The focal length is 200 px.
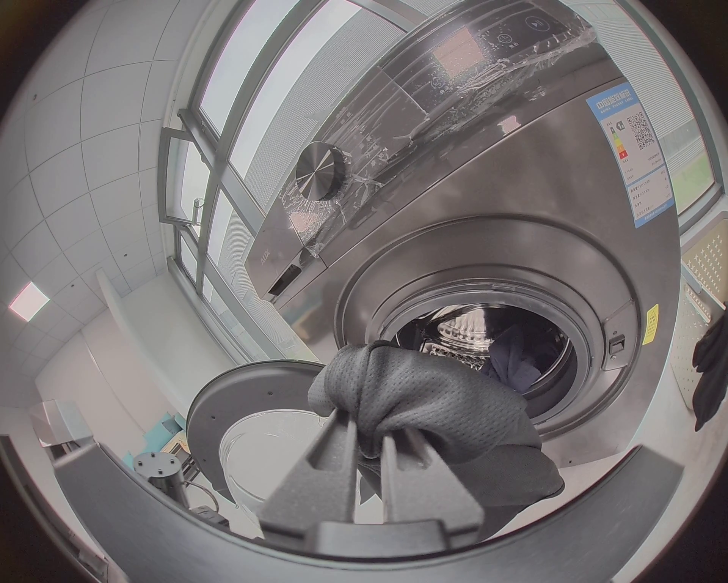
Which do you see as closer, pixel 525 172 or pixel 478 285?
pixel 525 172

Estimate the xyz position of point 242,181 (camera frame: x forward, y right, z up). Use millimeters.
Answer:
(1276, -968, 863)

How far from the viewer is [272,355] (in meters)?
2.462

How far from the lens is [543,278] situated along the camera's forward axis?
14.5cm

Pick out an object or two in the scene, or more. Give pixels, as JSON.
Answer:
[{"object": "grey garment", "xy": [433, 402]}]

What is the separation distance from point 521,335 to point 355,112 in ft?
1.683

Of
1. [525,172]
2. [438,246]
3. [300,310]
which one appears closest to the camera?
[525,172]

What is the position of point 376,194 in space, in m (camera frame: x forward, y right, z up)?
(0.168, 0.010, 0.088)

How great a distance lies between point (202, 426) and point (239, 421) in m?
0.082

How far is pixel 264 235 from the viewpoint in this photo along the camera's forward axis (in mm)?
284

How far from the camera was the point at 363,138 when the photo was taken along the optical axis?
0.145m

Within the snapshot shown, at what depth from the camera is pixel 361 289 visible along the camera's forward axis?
0.832 ft

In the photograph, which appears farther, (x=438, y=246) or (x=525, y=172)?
(x=438, y=246)

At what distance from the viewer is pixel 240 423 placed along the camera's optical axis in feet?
0.900

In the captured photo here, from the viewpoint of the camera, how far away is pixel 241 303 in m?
2.345

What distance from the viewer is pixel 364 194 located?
0.562 ft

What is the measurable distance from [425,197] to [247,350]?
369.5 cm

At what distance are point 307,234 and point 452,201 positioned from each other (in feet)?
0.527
